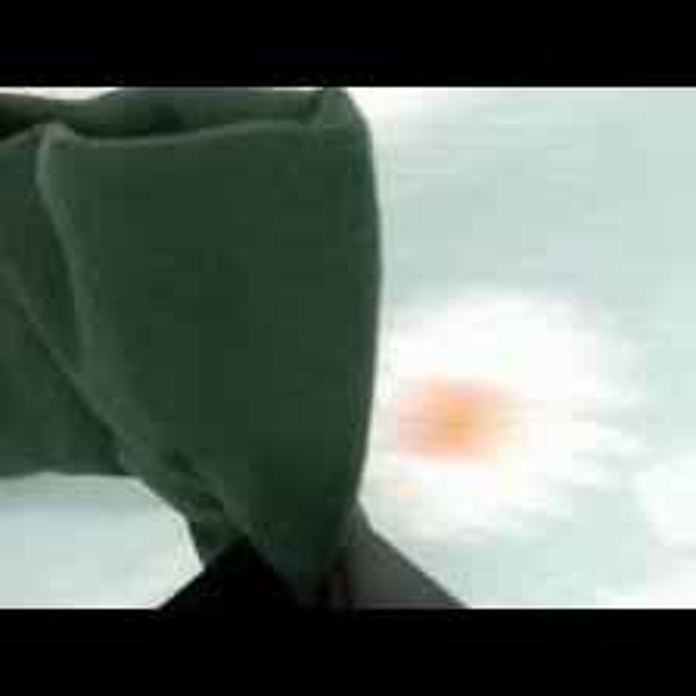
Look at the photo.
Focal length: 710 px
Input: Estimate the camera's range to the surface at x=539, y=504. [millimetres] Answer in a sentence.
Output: From the lens, the surface at x=539, y=504 is about 332 mm away.
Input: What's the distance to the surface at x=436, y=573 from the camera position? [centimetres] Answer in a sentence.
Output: The surface at x=436, y=573 is at a depth of 34.8 cm.
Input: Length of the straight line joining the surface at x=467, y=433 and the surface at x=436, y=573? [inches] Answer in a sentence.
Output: The surface at x=467, y=433 and the surface at x=436, y=573 sit about 2.9 in from each other.
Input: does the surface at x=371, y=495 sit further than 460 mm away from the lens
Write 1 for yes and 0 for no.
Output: 0
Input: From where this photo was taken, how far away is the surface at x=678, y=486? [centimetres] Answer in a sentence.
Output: The surface at x=678, y=486 sits 32.1 cm from the camera.
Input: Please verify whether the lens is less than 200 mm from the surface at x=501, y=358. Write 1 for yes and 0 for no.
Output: 0
